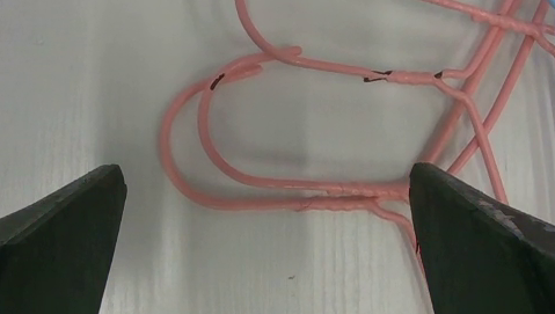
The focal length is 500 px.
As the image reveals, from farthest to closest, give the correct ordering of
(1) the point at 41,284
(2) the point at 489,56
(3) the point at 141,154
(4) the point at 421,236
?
1. (2) the point at 489,56
2. (3) the point at 141,154
3. (4) the point at 421,236
4. (1) the point at 41,284

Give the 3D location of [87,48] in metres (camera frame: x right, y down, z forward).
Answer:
(-0.076, -0.044, 0.196)

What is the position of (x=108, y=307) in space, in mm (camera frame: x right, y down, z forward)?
(-66, 58, 198)

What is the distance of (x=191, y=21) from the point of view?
203 mm

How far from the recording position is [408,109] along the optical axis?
0.218 m

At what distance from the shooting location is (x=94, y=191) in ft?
0.403

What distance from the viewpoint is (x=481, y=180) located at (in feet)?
0.731

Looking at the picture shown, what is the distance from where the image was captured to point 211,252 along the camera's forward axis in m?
0.204

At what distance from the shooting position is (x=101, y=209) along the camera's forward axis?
0.421 ft

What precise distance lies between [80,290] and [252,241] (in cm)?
9.8

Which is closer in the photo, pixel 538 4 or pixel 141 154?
pixel 141 154

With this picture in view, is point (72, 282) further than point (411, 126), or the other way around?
point (411, 126)

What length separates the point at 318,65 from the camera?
209 mm

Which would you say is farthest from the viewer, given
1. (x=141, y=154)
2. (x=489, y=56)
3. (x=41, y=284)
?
(x=489, y=56)

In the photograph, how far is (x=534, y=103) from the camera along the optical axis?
8.96 inches

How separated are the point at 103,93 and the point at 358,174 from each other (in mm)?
110

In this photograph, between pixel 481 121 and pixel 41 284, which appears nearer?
pixel 41 284

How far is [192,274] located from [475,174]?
5.05 inches

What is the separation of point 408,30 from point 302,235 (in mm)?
100

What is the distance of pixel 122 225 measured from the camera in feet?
0.651

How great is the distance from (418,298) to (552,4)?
14.1cm

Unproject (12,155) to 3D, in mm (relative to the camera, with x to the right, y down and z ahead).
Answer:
(-102, -1, 192)
